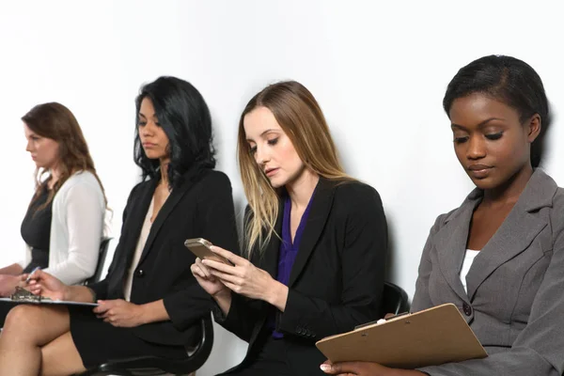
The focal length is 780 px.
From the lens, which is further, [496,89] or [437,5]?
[437,5]

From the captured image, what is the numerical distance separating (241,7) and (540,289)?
7.60ft

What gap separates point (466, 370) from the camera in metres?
1.83

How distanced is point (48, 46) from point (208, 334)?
2.37 m

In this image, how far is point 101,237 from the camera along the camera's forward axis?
3.93m

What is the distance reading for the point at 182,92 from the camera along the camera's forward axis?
346cm

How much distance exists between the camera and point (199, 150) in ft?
11.4

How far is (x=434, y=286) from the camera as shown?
2180mm

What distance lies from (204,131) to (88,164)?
96 centimetres

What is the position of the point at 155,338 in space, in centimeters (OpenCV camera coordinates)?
(-52, 62, 319)

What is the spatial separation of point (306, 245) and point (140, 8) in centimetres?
218

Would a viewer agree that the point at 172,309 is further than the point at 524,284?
Yes

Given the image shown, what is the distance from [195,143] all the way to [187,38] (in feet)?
2.73

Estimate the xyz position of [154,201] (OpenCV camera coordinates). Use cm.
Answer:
(-58, 6, 356)

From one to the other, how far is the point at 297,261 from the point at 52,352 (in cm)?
120

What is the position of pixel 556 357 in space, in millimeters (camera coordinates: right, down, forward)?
(644, 399, 1833)

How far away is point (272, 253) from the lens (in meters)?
2.75

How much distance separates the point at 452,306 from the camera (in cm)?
167

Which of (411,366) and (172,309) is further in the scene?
(172,309)

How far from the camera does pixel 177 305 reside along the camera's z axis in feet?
10.5

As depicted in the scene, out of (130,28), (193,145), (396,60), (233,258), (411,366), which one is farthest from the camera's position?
(130,28)

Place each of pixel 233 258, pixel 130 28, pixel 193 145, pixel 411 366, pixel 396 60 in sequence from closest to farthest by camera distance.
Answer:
pixel 411 366 → pixel 233 258 → pixel 396 60 → pixel 193 145 → pixel 130 28

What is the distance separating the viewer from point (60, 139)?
13.9 feet
